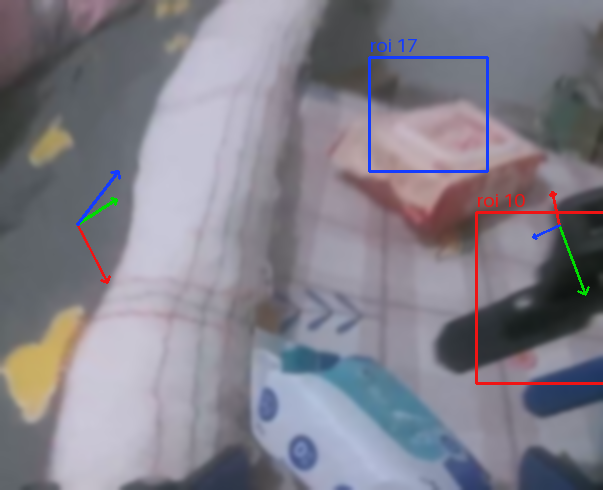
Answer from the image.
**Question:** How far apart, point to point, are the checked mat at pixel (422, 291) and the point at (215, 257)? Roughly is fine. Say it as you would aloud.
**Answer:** six inches

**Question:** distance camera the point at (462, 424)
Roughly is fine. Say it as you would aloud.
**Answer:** eleven inches

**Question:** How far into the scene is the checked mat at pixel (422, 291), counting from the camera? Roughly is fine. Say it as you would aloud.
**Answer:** fourteen inches

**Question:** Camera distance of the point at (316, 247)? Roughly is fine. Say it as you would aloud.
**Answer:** fifteen inches

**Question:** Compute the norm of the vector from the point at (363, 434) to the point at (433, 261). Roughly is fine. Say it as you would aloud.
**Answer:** nine inches

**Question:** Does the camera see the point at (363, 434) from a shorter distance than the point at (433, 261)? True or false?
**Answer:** true

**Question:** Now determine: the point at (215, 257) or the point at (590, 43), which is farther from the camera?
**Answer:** the point at (590, 43)

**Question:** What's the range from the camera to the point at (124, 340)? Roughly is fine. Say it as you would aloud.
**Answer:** nine inches

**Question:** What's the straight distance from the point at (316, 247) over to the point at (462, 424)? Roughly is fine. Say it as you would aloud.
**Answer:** six inches

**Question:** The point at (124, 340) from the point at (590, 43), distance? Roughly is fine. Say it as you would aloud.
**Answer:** seventy-seven inches

